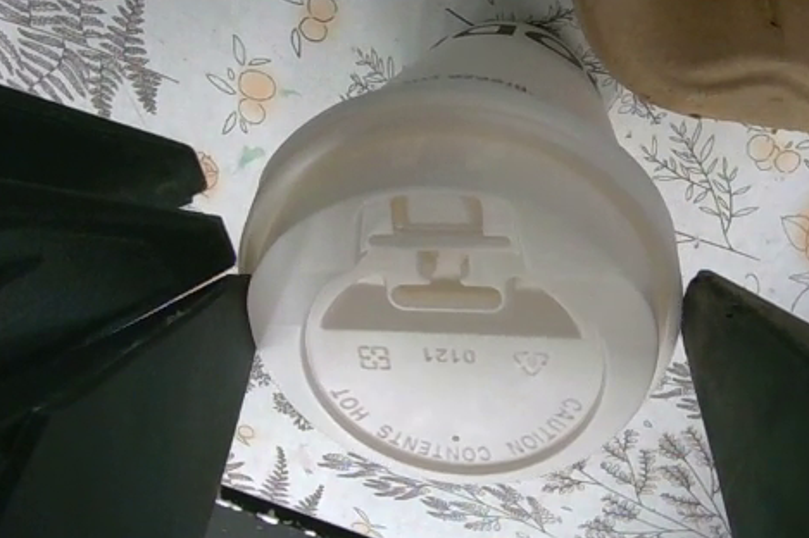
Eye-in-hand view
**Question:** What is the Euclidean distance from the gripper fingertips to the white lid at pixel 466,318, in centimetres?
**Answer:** My estimate: 1.6cm.

